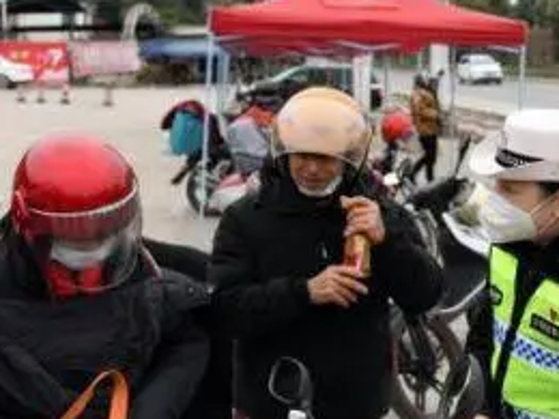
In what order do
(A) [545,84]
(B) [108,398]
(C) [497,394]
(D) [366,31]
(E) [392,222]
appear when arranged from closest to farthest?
(B) [108,398]
(C) [497,394]
(E) [392,222]
(D) [366,31]
(A) [545,84]

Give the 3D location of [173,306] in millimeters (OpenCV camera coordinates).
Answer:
(-182, 165, 1789)

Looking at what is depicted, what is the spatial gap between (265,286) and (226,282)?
0.12 metres

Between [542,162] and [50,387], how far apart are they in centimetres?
97

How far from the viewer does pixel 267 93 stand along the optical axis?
10441 mm

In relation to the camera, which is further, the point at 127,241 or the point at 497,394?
the point at 497,394

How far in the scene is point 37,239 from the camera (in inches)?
67.6

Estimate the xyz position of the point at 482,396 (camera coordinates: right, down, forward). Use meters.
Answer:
(0.43, 0.39, 2.20)

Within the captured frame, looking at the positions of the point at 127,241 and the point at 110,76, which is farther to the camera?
the point at 110,76

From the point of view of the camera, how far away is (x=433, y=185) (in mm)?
5135

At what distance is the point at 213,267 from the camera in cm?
250

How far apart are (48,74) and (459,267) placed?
35964 mm

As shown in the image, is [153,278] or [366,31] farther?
[366,31]

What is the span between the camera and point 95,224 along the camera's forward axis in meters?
1.70

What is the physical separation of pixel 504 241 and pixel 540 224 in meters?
0.09

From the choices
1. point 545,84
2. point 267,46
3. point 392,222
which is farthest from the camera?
point 545,84

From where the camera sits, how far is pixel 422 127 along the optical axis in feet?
41.3

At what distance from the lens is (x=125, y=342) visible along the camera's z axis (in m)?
1.68

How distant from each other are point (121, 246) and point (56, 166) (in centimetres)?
17

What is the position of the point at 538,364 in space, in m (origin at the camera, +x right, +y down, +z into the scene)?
(0.49, 0.29, 2.00)

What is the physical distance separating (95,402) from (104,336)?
0.10 metres

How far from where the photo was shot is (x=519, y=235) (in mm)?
1994

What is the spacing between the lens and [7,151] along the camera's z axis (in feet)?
51.7
